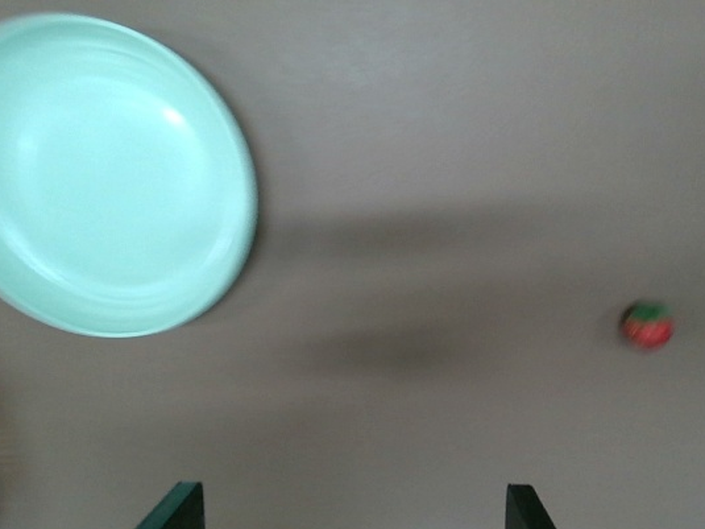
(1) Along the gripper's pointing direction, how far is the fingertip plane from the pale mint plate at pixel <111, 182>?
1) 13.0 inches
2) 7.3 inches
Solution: 2) 7.3 inches
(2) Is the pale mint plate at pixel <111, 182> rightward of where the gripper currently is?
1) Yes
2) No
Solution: 2) No
